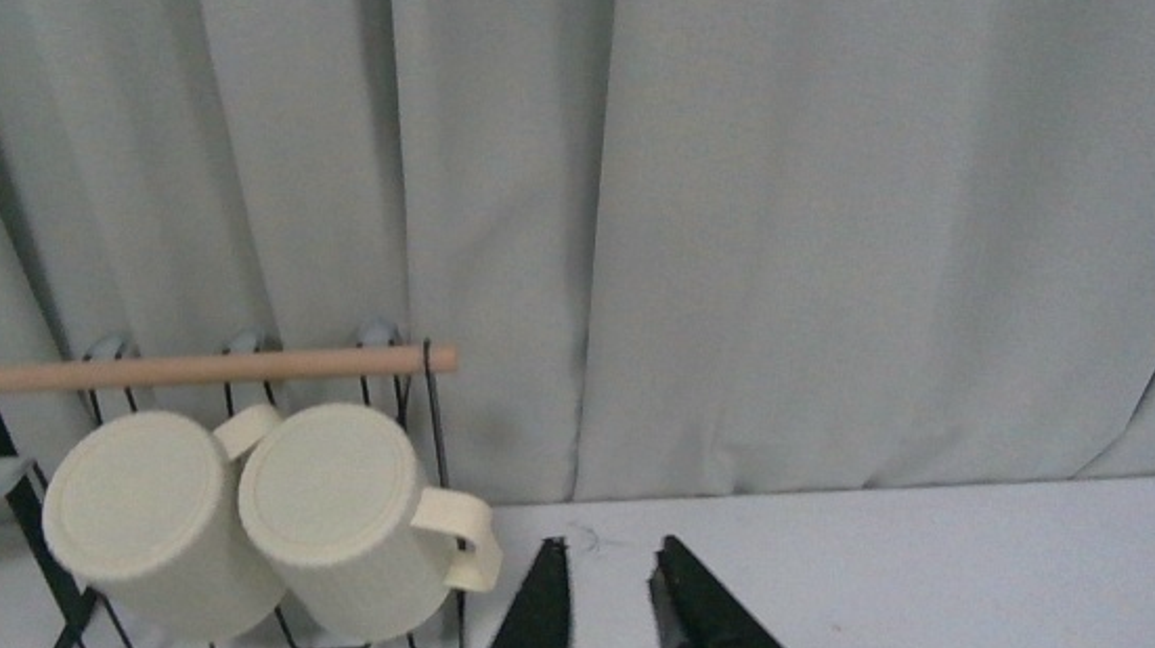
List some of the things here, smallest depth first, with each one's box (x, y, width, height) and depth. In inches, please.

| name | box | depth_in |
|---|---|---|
| cream mug | [239, 403, 262, 239] | 13.2 |
| cream mug | [42, 405, 243, 237] | 13.3 |

